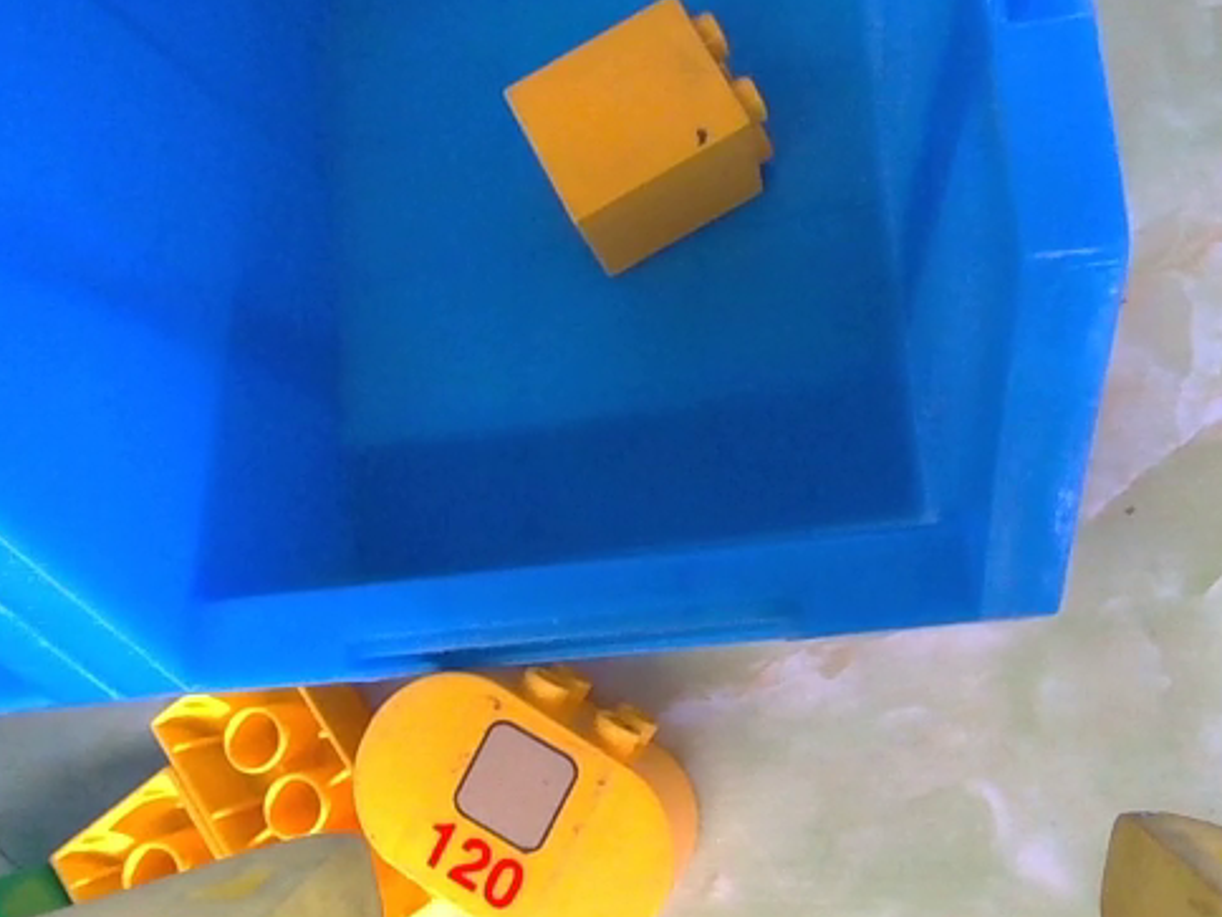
Q: In this image, is the orange lego at (x=650, y=142) narrower than 2 centimetres?
A: no
Q: distance camera the orange lego at (x=650, y=142)
A: 18.6 centimetres from the camera.
Q: What's the camera's distance to the blue tray at (x=286, y=395)?
A: Close to 19.9 centimetres.
